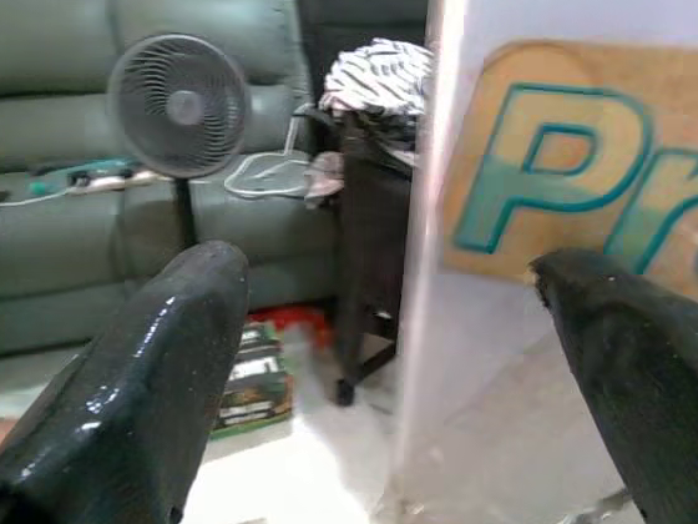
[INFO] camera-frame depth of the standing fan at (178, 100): 91 centimetres
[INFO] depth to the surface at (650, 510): 7 centimetres
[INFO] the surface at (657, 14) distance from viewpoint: 9 centimetres
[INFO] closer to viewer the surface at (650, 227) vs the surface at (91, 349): the surface at (91, 349)
